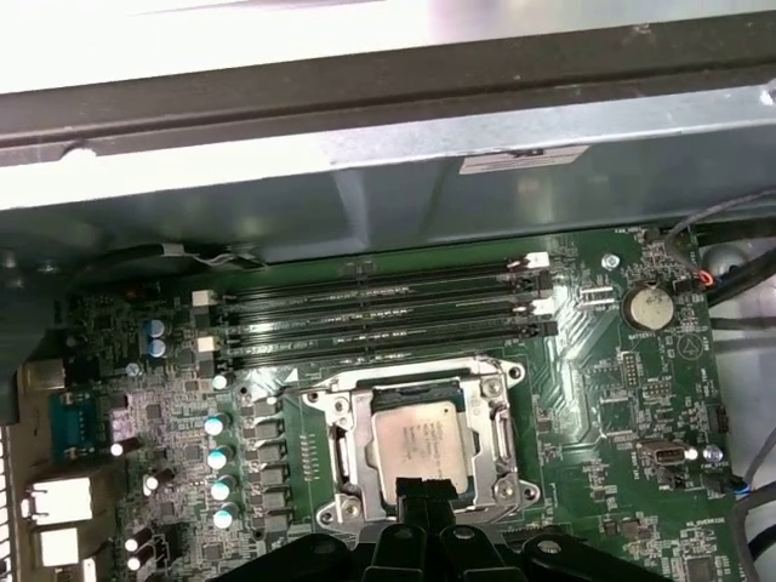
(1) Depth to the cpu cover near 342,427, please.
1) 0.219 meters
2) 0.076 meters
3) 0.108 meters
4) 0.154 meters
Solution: 1
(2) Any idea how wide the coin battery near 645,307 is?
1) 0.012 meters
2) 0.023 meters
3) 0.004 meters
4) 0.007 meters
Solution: 2
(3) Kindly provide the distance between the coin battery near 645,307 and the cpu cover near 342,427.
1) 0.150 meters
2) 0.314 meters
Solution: 1
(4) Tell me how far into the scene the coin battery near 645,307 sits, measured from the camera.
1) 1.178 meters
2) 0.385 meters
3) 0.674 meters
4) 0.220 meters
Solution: 4
